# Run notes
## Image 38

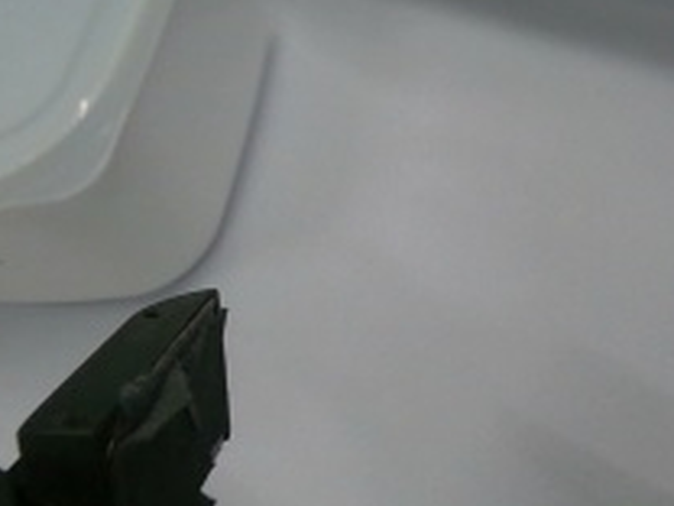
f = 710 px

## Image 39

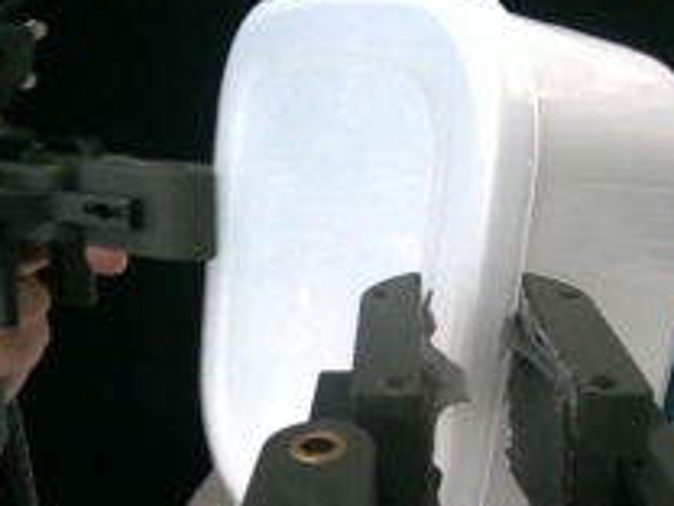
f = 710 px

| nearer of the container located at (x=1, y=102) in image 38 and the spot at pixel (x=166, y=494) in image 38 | The spot at pixel (x=166, y=494) in image 38. |
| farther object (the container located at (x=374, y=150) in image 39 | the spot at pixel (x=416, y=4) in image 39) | The container located at (x=374, y=150) in image 39. |
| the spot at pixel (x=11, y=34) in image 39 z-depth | 23.2 centimeters. |
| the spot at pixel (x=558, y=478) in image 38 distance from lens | 14.4 centimeters. |
